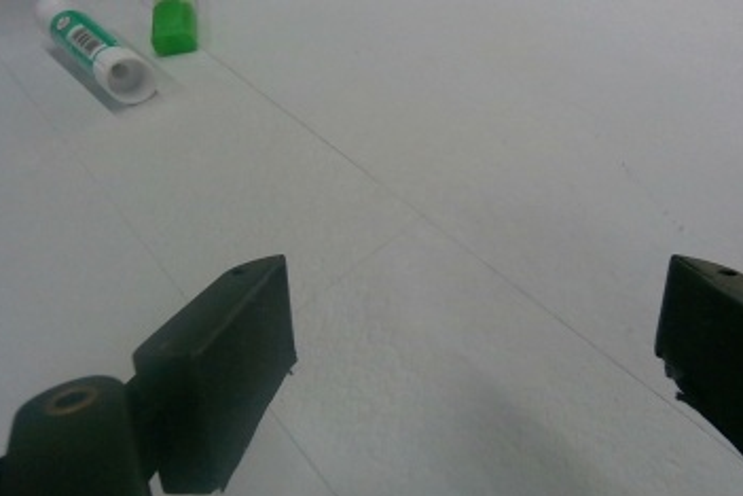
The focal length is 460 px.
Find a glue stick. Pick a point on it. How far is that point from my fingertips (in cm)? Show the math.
Where the fingertips would meet: at (469, 280), depth: about 11.2 cm
Glue stick: at (121, 71), depth: about 23.5 cm
Ahead = object depth - fingertip depth = 23.5 - 11.2 = 12.3 cm
Right of the fingertips: about -16.9 cm
Down from the fingertips: about -10.0 cm
Straight-line distance = sqrt(ahead^2 + right^2 + down^2) = sqrt(12.3^2 + (-16.9)^2 + (-10.0)^2) = 23.2 cm
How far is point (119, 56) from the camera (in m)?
0.23
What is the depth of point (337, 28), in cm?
29.0
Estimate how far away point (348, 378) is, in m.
0.15
